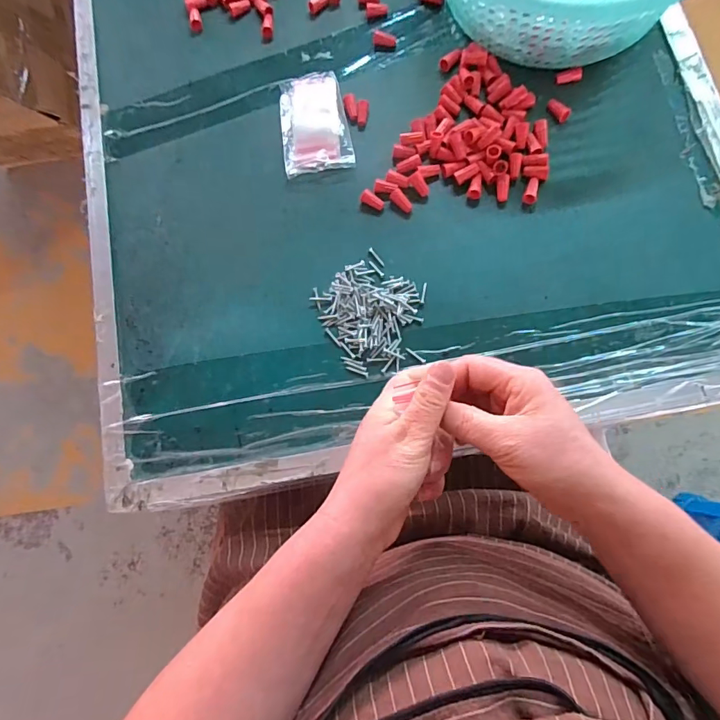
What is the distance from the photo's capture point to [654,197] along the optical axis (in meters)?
0.414

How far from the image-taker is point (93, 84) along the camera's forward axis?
0.495 m

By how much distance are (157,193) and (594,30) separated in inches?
16.62

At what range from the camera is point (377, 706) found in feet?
0.823

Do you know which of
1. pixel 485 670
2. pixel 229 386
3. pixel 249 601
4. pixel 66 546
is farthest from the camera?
pixel 66 546

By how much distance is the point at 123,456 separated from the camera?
0.411 metres

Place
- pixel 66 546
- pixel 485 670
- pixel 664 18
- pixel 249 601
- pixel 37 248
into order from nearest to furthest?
pixel 485 670
pixel 249 601
pixel 664 18
pixel 66 546
pixel 37 248

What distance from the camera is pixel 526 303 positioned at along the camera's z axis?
40.6 cm

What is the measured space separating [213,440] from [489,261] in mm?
293

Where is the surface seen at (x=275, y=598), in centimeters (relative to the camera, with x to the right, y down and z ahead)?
(-4.9, 13.8, 26.7)

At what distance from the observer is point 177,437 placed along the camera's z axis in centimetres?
41.1

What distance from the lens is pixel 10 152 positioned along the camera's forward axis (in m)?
1.186

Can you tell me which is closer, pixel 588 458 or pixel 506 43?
pixel 588 458

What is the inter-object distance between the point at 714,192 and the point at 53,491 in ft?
4.863

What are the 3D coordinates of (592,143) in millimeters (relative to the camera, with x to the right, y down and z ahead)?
(215, -200, 428)

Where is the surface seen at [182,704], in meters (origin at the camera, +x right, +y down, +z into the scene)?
(-0.096, 0.185, 0.249)

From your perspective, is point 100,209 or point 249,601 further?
point 100,209

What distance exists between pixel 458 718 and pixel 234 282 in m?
0.362

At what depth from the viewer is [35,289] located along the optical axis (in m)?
1.312

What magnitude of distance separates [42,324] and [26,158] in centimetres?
45.2

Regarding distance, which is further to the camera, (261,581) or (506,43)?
(506,43)

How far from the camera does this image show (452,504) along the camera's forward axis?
391 mm

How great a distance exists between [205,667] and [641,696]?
23.9 cm
